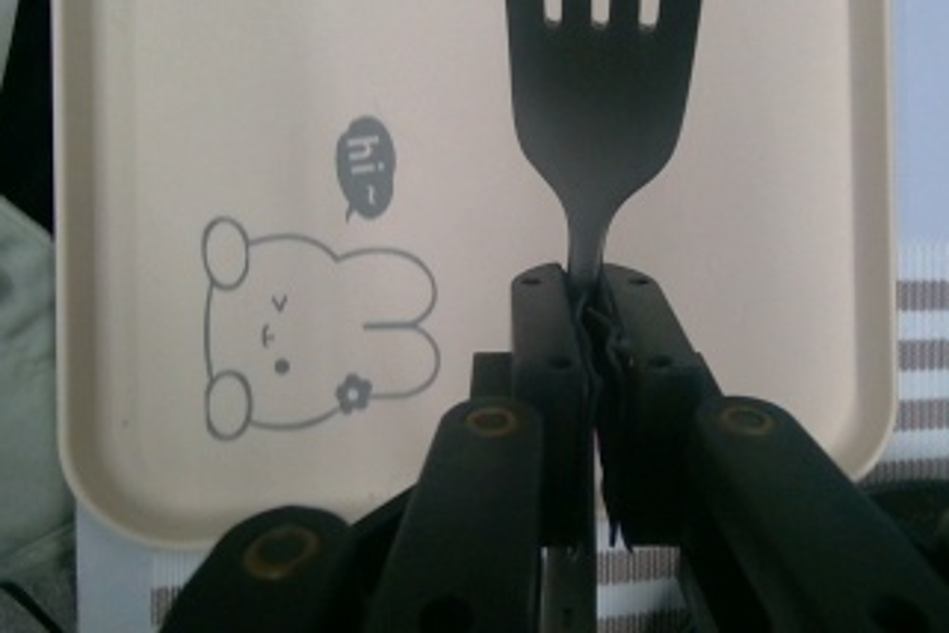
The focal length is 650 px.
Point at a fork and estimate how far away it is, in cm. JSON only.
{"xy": [598, 75], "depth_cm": 9.9}
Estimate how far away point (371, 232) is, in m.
0.21
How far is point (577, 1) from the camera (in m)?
0.10
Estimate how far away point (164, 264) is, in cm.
19.5
